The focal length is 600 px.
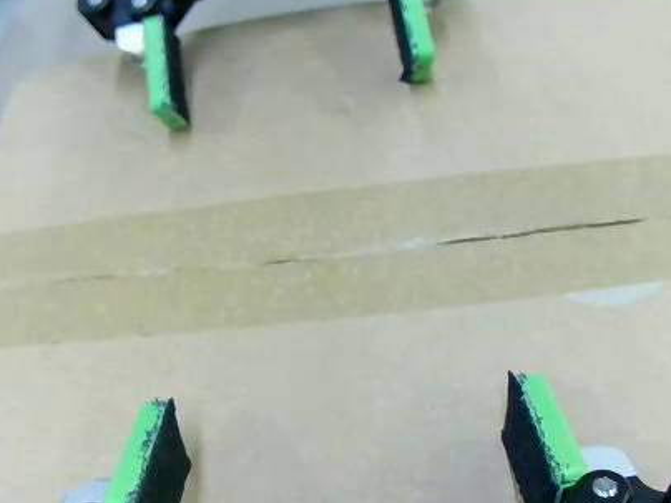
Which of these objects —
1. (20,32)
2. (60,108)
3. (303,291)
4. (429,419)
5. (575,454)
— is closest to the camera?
(575,454)

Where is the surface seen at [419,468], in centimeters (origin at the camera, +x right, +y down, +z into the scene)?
(2.1, 5.5, 14.5)

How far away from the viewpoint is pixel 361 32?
234 mm

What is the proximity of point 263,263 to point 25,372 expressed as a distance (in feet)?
0.280

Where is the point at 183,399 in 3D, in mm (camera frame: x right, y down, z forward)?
(-43, 42, 164)

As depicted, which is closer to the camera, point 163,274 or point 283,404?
point 283,404

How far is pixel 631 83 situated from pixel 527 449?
5.94 inches

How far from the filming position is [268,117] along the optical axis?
0.712 ft

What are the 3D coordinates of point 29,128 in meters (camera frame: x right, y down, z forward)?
(-0.132, -0.054, 0.236)

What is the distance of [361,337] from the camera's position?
0.549ft

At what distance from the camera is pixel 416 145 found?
0.201 metres

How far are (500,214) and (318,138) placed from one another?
0.225 ft

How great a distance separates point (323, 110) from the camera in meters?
0.215

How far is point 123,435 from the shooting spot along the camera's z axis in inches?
6.26

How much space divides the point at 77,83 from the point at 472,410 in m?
0.213

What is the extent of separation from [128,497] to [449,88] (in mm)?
171

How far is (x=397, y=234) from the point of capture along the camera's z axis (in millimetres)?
184

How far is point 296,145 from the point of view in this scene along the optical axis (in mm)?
208

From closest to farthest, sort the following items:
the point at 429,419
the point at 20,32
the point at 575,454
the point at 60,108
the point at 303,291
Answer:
the point at 575,454, the point at 429,419, the point at 303,291, the point at 60,108, the point at 20,32

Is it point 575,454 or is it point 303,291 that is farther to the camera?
point 303,291

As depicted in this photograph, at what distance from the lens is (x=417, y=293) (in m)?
0.172

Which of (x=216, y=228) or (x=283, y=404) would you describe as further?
(x=216, y=228)

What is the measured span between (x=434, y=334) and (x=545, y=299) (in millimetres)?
34
